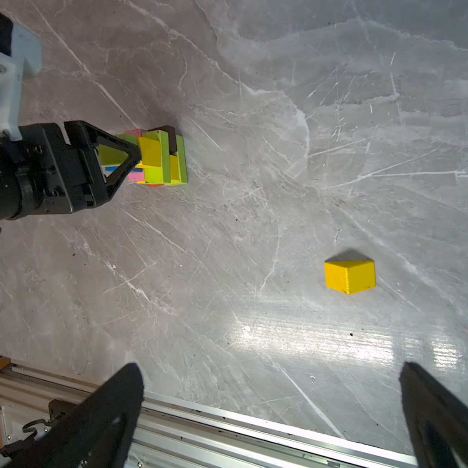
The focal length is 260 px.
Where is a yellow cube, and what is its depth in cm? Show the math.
Pixel: (350, 277)
Endpoints: (325, 278), (375, 277)
Size in pixels = √((375 − 325)² + (278 − 277)²) = 50 px
True size ≈ 5.4 cm
Depth = focal length × true size / size in pixels = 260 × 5.4 / 50 = 28.1 cm
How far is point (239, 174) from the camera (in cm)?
33.8
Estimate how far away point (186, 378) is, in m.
0.403
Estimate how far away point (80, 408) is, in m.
0.072
